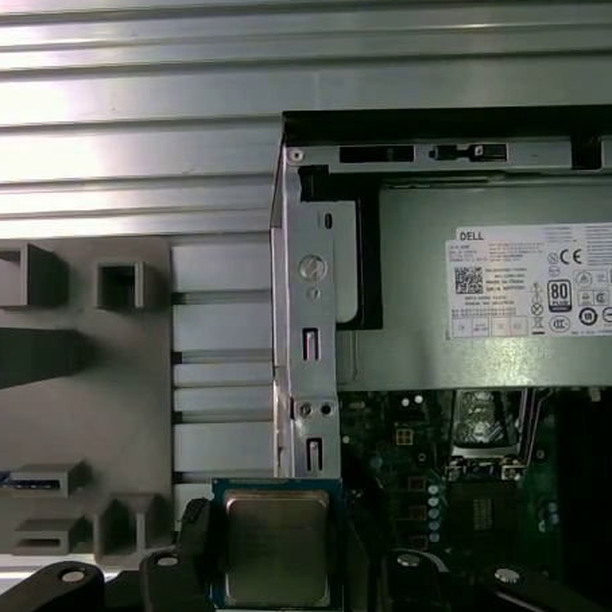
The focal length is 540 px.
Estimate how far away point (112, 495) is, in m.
0.347
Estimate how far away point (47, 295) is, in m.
0.342
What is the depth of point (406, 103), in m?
0.363
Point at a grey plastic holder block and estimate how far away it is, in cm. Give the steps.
Position in the image: (41, 537)
Opposite edges: (14, 536), (81, 536)
Size in the image = 81 − 14 = 67 px
Physical size ≈ 4.0 cm
Distance from the camera = focal length × physical size ÷ size in the image = 540 × 4.0 ÷ 67 = 32.2 cm
